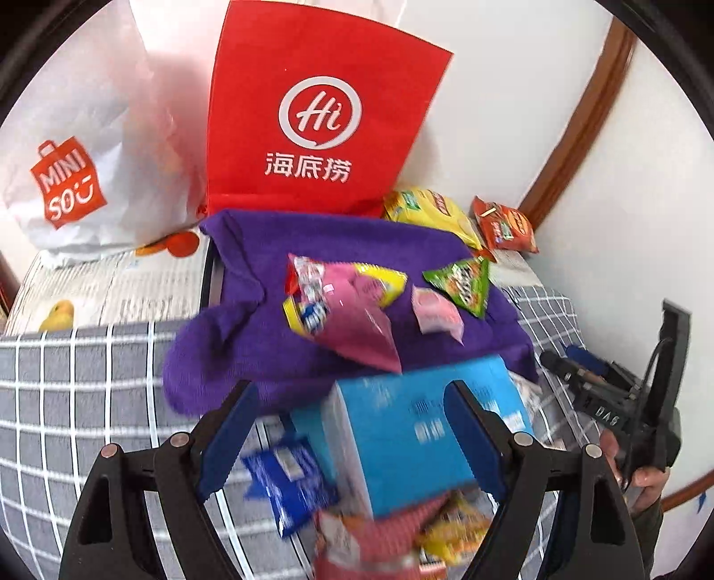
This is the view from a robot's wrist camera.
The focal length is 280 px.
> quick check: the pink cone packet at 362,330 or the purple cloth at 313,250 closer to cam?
The pink cone packet.
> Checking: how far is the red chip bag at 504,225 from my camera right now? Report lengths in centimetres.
48.2 cm.
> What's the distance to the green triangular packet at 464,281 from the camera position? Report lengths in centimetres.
29.9 cm.
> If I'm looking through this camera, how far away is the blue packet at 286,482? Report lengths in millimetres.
144 mm.
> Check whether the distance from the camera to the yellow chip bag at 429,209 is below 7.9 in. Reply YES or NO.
NO.
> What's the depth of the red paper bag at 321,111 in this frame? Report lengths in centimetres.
22.2 cm.
